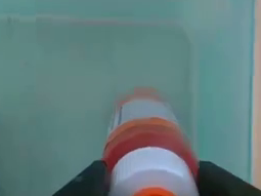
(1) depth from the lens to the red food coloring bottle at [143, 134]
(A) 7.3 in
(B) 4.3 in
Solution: B
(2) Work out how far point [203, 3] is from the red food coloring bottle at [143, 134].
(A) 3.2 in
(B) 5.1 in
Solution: B
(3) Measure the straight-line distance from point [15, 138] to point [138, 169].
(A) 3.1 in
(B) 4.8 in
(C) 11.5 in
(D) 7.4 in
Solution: B
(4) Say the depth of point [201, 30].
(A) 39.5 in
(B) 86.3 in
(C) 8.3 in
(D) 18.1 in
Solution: C
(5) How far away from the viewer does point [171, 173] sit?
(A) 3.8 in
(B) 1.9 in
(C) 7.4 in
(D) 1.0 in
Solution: A
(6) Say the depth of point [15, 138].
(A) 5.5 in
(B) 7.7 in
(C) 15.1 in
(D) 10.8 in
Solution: B
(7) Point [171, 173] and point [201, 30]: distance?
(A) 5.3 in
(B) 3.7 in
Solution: A
